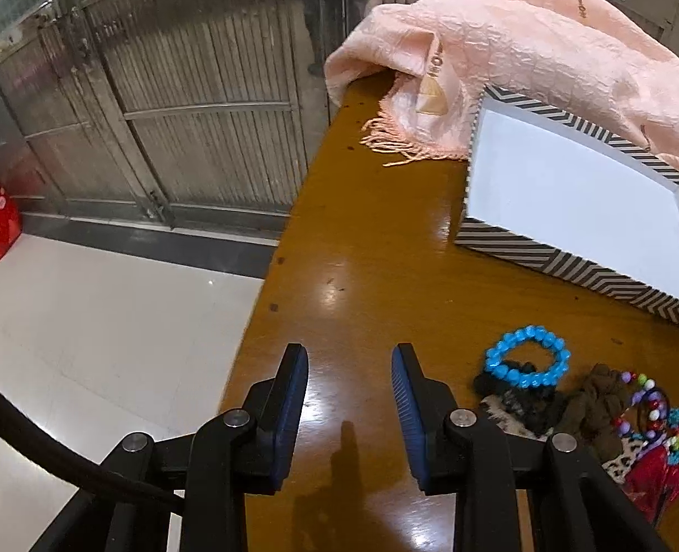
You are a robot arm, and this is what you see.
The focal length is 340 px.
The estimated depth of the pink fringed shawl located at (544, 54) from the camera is 10.8 in.
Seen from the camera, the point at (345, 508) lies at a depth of 6.9 in.
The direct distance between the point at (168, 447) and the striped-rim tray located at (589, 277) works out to 11.6 in.
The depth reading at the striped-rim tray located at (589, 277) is 8.8 in.
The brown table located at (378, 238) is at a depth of 10.9 in.
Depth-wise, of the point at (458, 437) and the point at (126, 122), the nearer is the point at (458, 437).
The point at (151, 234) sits 52.6 in from the camera.
